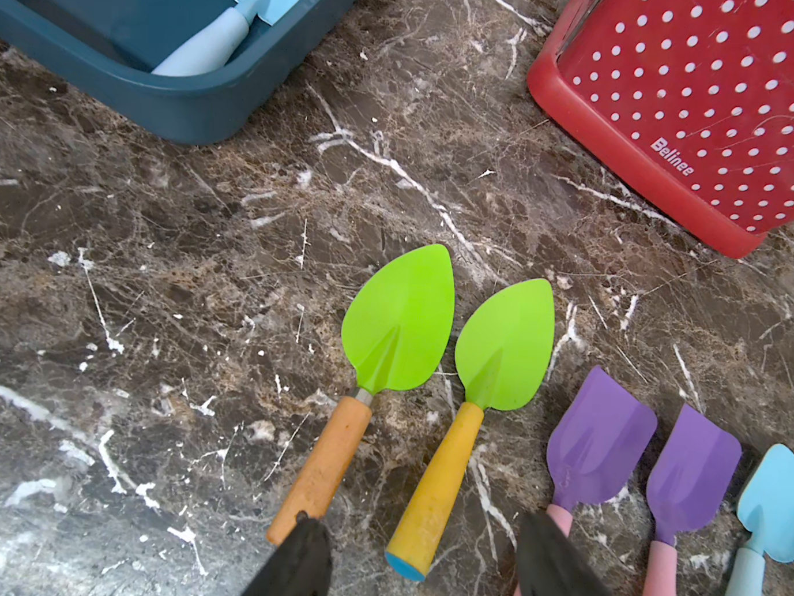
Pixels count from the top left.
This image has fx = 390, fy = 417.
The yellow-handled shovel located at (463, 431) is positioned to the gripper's right.
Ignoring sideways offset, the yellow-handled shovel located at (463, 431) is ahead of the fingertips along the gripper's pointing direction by 134 millimeters.
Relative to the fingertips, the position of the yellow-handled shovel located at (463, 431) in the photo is higher.
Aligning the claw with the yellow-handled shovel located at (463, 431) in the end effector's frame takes 24 millimeters to the right and 91 millimeters down.
